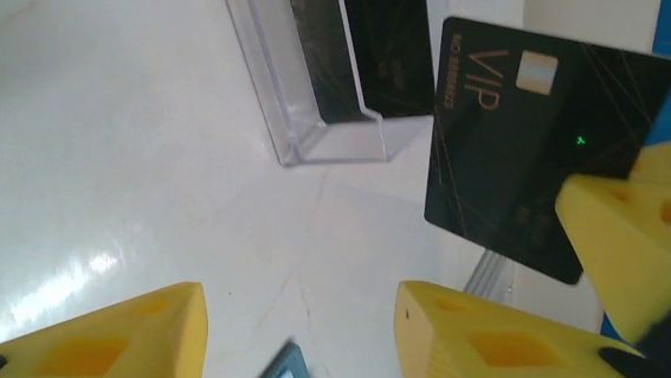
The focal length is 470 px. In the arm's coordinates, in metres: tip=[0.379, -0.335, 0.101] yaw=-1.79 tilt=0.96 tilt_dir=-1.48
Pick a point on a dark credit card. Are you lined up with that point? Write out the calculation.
Dark credit card: at (535, 108)
Going straight down, the gripper lands at: (85, 217)
Gap right in the picture ≈ 0.069 m
Gap up in the picture ≈ 0.034 m
Picture right, in the arm's axes = (cos(yaw), sin(yaw)) = (cos(-1.79), sin(-1.79)) = (-0.217, -0.976)
Picture up, in the arm's axes = (-sin(yaw), cos(yaw)) = (0.976, -0.217)
Move = gap right × picture right + gap up × picture up = 0.069 × (-0.217, -0.976) + 0.034 × (0.976, -0.217) = (0.018, -0.075) m
Goal = tip + move = (0.379, -0.335) + (0.018, -0.075) = (0.397, -0.410) m
Length of the move = √(0.018² + (-0.075)²) = 0.077 m
Lined up (within 0.02 m)? 0.077 ≥ 0.02, so no
